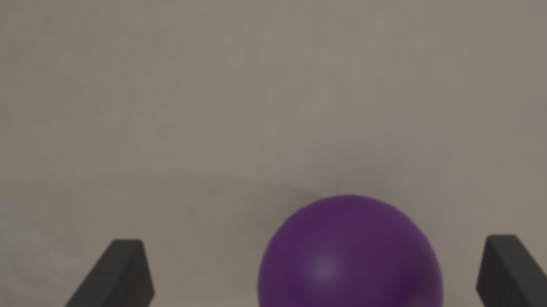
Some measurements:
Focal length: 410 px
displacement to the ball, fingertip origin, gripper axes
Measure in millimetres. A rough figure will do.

8 millimeters to the right; 4 millimeters down; 5 millimeters back

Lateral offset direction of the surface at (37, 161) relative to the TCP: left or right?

left

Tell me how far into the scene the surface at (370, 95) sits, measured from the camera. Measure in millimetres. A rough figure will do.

131 millimeters

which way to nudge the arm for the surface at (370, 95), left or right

right

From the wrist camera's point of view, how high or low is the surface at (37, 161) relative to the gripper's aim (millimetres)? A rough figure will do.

6 millimeters up

